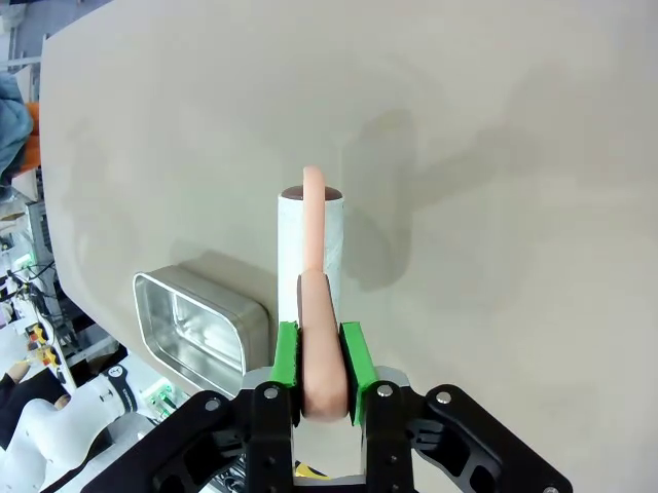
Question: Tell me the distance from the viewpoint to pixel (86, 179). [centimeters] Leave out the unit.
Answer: 52.6

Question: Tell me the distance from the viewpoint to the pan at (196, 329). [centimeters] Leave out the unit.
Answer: 46.7

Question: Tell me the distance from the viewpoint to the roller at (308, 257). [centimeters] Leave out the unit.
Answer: 20.0

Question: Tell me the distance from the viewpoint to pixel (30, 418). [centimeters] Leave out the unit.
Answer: 56.5

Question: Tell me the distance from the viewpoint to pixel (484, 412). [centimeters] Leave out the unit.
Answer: 9.4

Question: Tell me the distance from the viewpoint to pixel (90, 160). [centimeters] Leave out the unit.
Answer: 50.2

